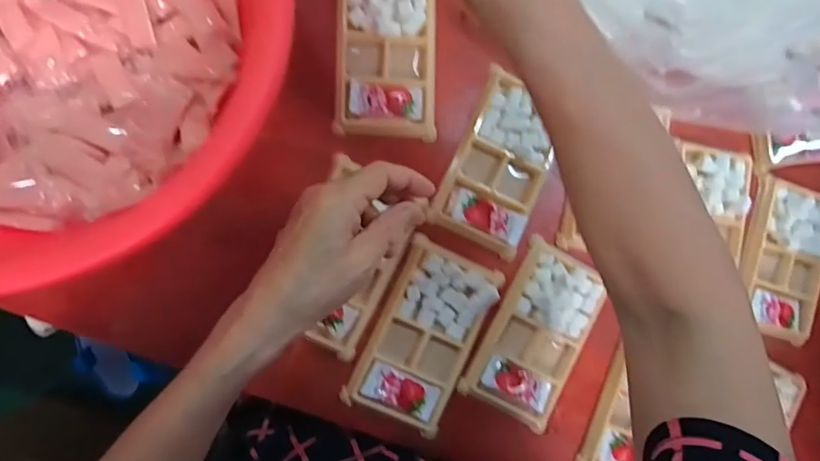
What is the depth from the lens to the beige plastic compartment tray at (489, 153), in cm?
42.0
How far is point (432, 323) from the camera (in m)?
0.40
